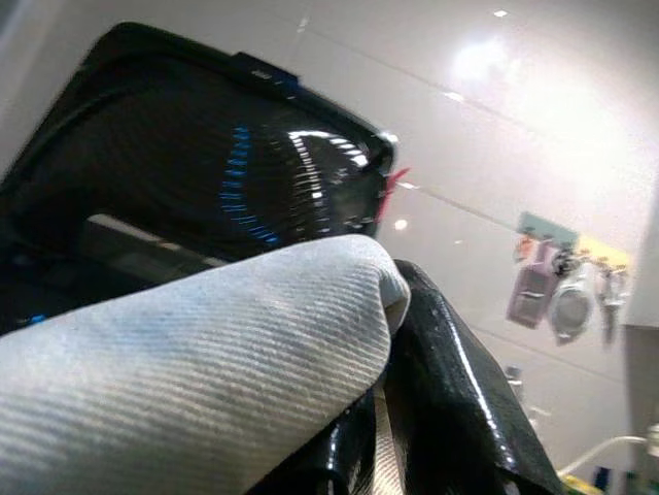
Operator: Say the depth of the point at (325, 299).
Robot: 6 cm.
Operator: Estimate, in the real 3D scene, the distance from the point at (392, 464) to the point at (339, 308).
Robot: 3 cm.
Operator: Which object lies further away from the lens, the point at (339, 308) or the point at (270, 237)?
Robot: The point at (270, 237).
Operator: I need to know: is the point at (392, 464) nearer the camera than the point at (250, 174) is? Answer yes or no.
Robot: Yes.
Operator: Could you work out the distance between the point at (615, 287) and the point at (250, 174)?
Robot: 105 cm.
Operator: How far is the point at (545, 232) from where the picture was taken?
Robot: 110 cm.
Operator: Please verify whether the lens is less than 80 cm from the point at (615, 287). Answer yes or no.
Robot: No.
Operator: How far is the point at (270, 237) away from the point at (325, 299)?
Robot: 51 cm.
